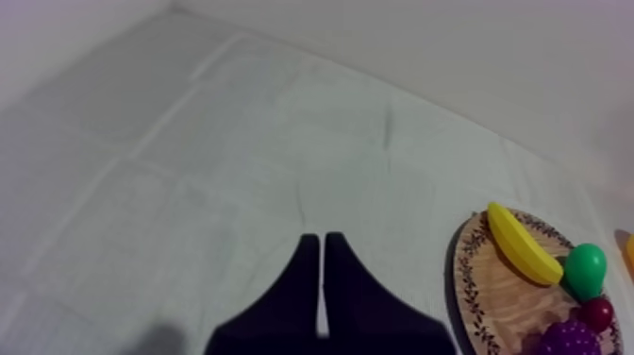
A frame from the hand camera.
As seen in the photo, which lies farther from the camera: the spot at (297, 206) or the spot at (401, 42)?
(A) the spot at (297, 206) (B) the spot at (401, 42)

B

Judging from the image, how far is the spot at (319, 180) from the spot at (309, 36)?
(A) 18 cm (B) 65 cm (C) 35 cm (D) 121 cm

C

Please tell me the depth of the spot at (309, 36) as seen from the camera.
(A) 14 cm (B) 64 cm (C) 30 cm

B

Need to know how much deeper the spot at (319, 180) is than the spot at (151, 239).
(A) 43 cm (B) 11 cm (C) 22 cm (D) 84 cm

B

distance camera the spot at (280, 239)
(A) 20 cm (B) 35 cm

B

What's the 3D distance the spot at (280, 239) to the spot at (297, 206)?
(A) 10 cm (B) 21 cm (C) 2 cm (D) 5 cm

D

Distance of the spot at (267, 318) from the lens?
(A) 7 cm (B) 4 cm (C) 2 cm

A

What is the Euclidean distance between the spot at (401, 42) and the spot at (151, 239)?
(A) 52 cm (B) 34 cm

A

